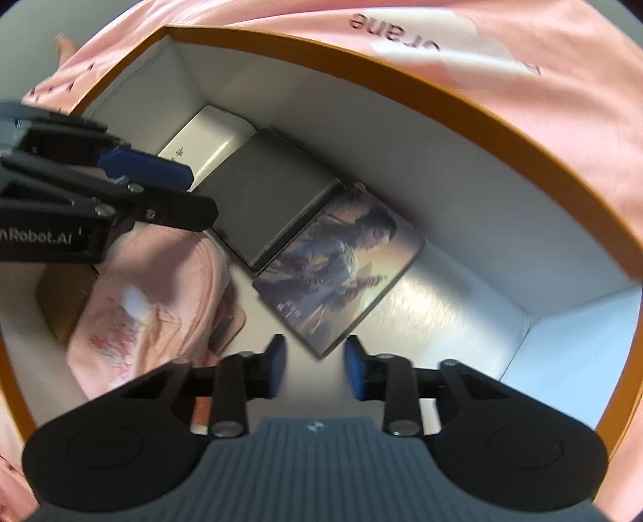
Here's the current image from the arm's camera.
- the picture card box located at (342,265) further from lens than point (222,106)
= no
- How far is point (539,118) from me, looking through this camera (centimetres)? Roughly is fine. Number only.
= 15
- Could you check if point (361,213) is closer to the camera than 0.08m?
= no
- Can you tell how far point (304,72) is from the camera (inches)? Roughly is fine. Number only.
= 4
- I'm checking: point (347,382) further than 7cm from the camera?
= yes
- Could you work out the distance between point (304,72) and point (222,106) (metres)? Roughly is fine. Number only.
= 0.11
